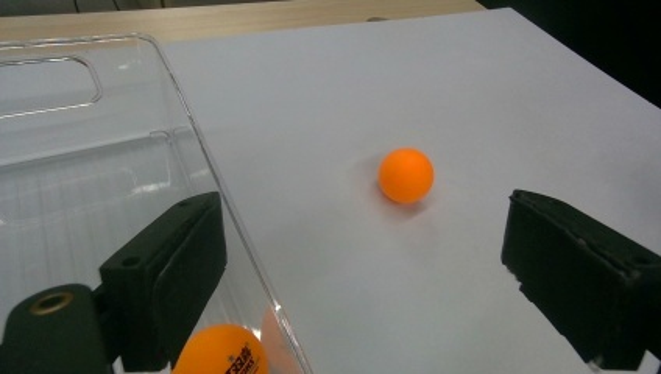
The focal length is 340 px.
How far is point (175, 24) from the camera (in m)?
0.37
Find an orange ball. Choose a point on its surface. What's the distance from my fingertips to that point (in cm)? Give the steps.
Where the fingertips would meet: at (359, 209), depth ≈ 11.4 cm
Orange ball: at (407, 167), depth ≈ 23.3 cm
Forward = object depth − fingertip depth = 23.3 − 11.4 = 11.9 cm
Right of the fingertips ≈ 4.3 cm
Down from the fingertips ≈ -2.1 cm
Total distance = √(forward² + right² + down²) = √(11.9² + 4.3² + (-2.1)²) = 12.8 cm
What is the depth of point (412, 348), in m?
0.20
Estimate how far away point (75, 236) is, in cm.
19.3
